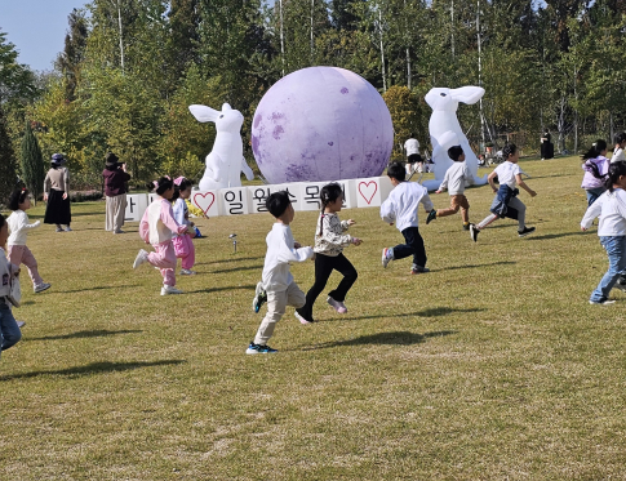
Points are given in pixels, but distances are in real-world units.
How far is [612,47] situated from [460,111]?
362 inches

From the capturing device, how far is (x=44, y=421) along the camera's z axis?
21.8 ft

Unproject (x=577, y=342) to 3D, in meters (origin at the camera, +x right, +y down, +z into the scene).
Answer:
(2.32, 0.89, 7.87)

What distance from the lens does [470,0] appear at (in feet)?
157

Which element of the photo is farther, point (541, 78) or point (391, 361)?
point (541, 78)

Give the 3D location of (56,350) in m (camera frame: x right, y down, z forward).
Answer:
(-2.62, 1.12, 9.13)

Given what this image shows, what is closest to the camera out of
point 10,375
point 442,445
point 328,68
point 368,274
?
point 442,445

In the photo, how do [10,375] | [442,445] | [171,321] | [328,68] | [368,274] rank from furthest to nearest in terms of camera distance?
[328,68]
[368,274]
[171,321]
[10,375]
[442,445]

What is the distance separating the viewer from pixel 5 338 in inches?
320

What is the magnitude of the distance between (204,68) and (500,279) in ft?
127

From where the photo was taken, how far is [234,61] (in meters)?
49.9

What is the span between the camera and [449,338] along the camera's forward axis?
27.6ft

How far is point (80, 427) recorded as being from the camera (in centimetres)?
642

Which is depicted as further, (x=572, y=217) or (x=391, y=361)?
(x=572, y=217)

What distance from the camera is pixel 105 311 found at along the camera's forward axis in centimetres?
1123

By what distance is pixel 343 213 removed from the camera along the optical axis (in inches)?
907

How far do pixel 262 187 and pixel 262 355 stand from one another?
16.7 m

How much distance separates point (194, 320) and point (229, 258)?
545 centimetres

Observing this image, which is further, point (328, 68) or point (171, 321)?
point (328, 68)

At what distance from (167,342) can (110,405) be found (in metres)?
2.20

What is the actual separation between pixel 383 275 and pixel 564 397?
6.20m

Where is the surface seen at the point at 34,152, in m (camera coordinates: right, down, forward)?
(-11.55, -3.63, 37.09)

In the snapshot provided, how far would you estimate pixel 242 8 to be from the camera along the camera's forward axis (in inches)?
1982
